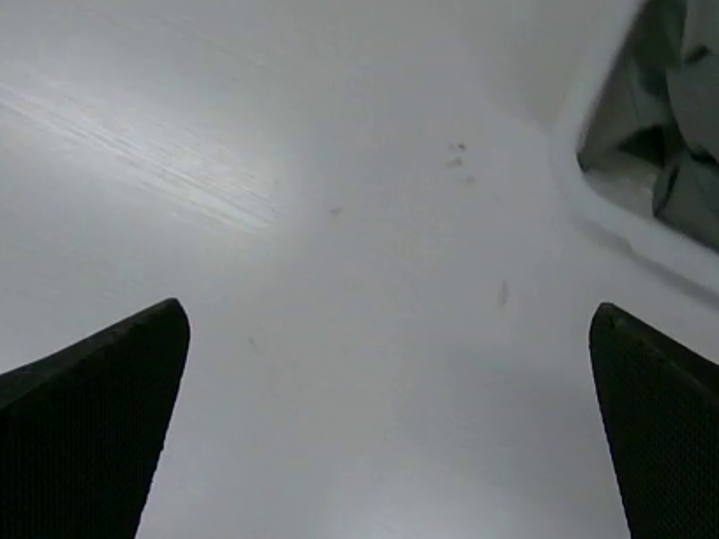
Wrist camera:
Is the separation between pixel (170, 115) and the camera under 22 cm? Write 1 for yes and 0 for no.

0

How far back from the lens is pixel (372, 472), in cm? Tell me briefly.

I'd estimate 44.6 cm.

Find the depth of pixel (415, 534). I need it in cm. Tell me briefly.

Close to 44.6 cm.

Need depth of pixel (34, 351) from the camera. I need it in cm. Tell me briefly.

I'd say 45.4 cm.

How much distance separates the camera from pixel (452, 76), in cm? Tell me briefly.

About 43.8 cm from the camera.

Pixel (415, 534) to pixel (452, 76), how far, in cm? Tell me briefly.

Roughly 29.4 cm.

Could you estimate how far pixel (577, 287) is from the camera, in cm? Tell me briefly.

Roughly 43.8 cm from the viewpoint.

